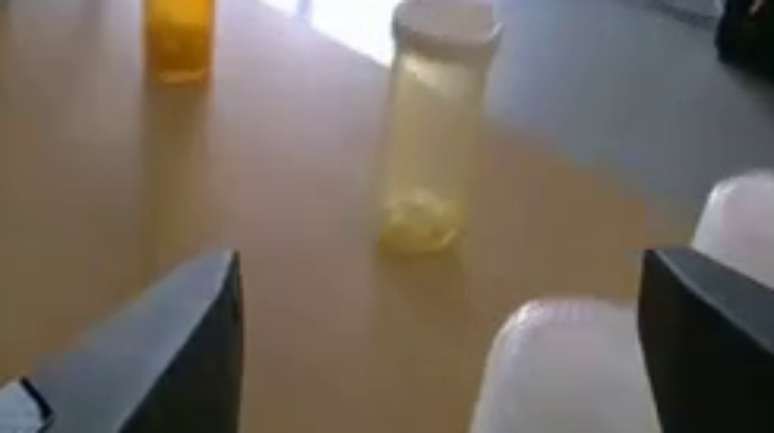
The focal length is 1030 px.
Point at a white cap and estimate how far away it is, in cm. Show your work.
Location: (443, 26)
Opposite edges: (392, 20), (499, 34)
Size in pixels = √((499 - 392)² + (34 - 20)²) = 108 px
Actual size ≈ 2.5 cm
Depth = focal length · actual size / size in pixels = 1030 · 2.5 / 108 = 23.8 cm
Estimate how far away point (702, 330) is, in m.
0.09
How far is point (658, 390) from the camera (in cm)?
10.1
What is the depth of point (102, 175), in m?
0.28
